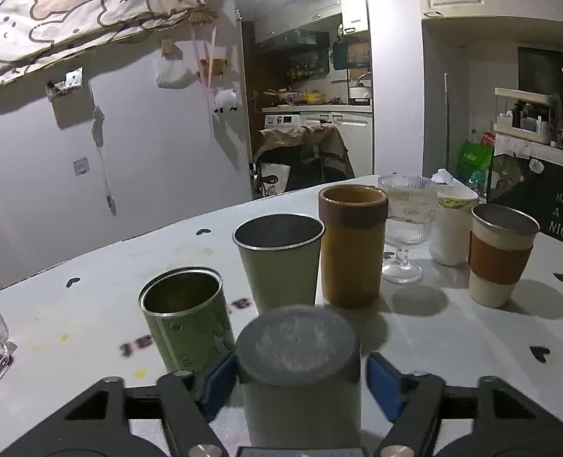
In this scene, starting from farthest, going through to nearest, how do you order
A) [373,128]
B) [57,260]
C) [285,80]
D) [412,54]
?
[285,80]
[373,128]
[412,54]
[57,260]

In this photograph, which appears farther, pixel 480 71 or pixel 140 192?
pixel 480 71

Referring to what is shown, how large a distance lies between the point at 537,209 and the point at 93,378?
6.086 ft

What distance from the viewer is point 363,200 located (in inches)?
14.01

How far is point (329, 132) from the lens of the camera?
4.841 ft

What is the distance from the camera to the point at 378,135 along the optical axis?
2107 millimetres

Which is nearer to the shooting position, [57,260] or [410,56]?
[57,260]

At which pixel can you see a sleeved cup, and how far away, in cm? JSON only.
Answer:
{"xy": [500, 252], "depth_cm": 29.1}

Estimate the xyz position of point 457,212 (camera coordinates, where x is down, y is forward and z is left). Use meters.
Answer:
(-0.028, 0.379, -0.226)

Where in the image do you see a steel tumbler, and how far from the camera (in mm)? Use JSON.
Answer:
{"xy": [278, 261], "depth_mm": 277}

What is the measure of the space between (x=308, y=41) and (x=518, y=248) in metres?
3.107

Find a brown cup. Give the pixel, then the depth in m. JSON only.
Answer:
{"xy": [352, 244], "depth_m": 0.325}

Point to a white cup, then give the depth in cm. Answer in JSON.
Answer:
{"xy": [452, 222], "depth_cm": 38.8}

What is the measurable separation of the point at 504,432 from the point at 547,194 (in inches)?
69.44

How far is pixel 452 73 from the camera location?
173.8 centimetres

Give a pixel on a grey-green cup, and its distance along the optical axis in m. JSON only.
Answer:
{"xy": [300, 382], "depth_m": 0.103}

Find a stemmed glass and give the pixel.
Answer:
(406,226)

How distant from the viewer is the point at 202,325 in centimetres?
24.6

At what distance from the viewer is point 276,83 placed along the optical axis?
352.1 centimetres

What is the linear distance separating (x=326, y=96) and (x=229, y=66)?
214.2cm

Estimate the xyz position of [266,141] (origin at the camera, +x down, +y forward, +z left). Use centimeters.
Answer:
(-37.2, 134.7, 6.7)

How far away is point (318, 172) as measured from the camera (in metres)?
1.510

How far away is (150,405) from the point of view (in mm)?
83
